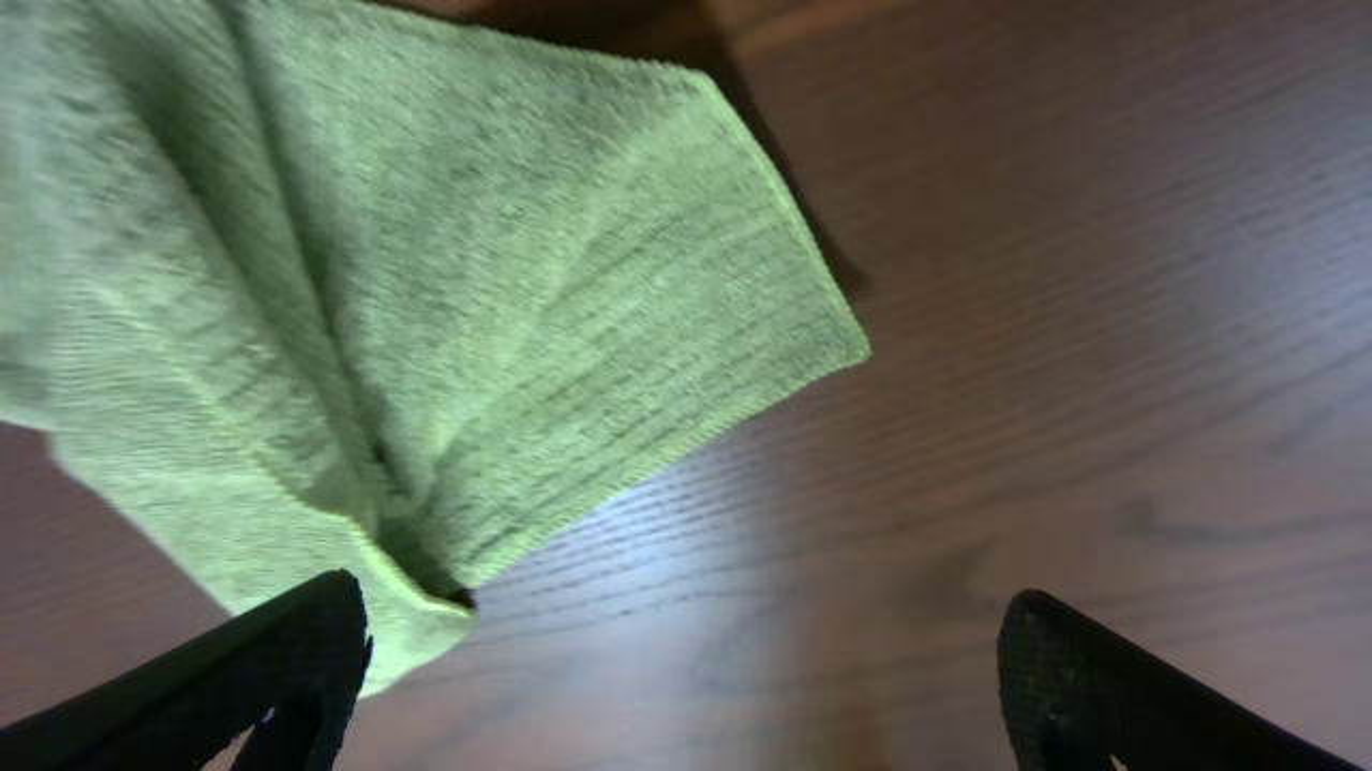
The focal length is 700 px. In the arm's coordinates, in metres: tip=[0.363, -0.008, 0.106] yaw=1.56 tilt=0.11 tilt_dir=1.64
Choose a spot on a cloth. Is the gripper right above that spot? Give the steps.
Cloth: at (416, 279)
Going straight down, the gripper lands at: (636, 336)
Error right in the image ≈ -0.054 m
Error up in the image ≈ 0.023 m
Image right, in the arm's axes = (cos(yaw), sin(yaw)) = (cos(1.56), sin(1.56)) = (0.011, 1.000)
Image up, in the arm's axes = (-sin(yaw), cos(yaw)) = (-1.000, 0.011)
Move = error right × image right + error up × image up = -0.054 × (0.011, 1.000) + 0.023 × (-1.000, 0.011) = (-0.024, -0.054) m
New position = tip + move = (0.363, -0.008) + (-0.024, -0.054) = (0.339, -0.062) m
Distance to move = √((-0.024)² + (-0.054)²) = 0.059 m
Lined up (within 0.02 m)? 0.059 ≥ 0.02, so no
